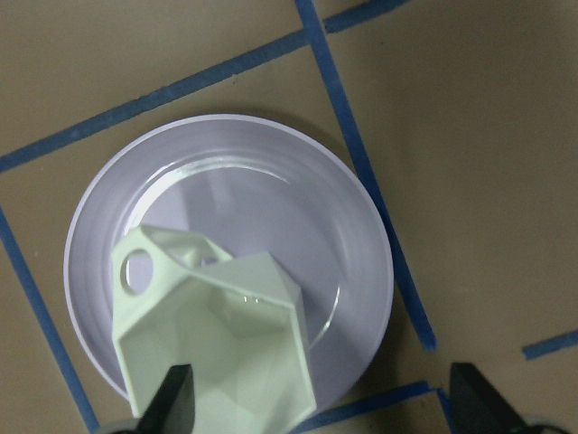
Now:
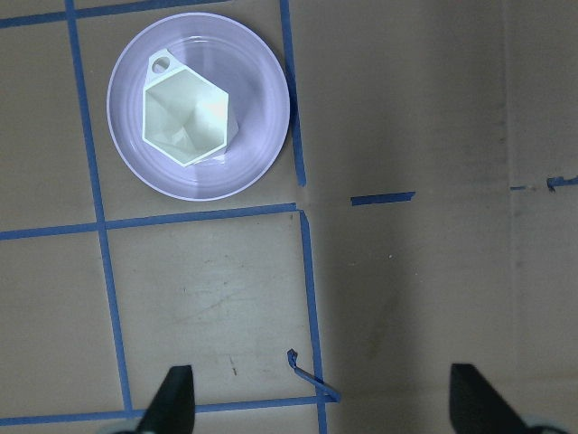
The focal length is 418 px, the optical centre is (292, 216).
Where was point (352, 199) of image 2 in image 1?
[525, 350]
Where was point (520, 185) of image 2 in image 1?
out of view
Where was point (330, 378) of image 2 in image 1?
out of view
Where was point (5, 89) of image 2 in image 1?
out of view
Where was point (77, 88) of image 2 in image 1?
[21, 285]
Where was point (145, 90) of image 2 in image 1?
[119, 340]
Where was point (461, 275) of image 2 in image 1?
out of view
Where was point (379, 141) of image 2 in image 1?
[549, 243]
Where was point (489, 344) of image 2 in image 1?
out of view
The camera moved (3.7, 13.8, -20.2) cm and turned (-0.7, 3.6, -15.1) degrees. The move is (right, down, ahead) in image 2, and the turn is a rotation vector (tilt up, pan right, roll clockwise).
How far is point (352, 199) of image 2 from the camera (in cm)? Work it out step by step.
In image 1: (525, 350)
Lens distortion: small
Without the rotation = (525, 350) rotated by (0.7, -3.6, 15.1) degrees = (451, 391)
Disparity in y = 391 - 199 = 192 px
Pixels from centre = 391 - 216 = 175 px
Depth = (focal length * move down - pixels from centre * move ahead) / disparity = (418 * 13.8 - 175 * (-20.2)) / 192 = (5768.4 - (-3535)) / 192 = 9303.4 / 192 = 48.5 cm
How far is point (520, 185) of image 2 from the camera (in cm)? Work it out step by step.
In image 1: out of view, so can't triangulate
Estimated depth: about 47.9 cm
